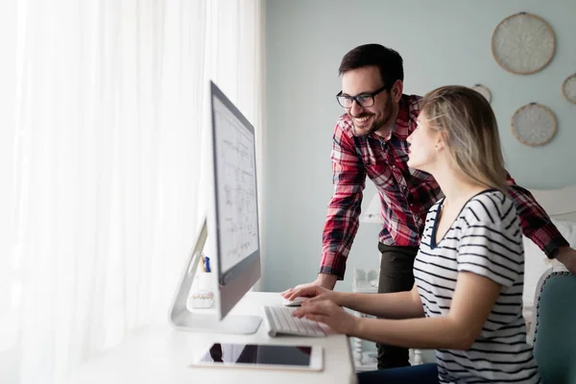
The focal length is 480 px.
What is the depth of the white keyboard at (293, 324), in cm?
106.2
